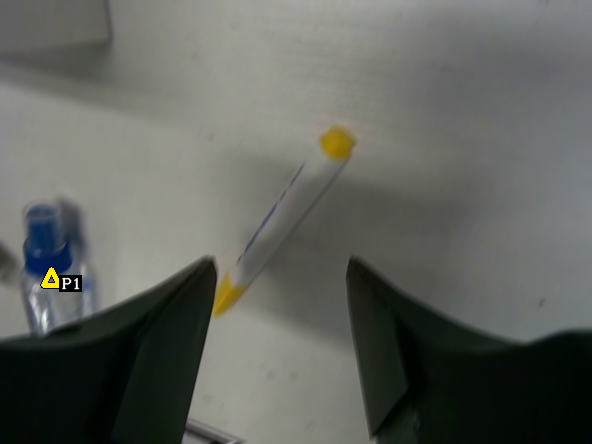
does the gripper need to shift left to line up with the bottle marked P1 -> Yes
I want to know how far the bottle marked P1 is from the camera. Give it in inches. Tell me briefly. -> Maybe 8.1 inches.
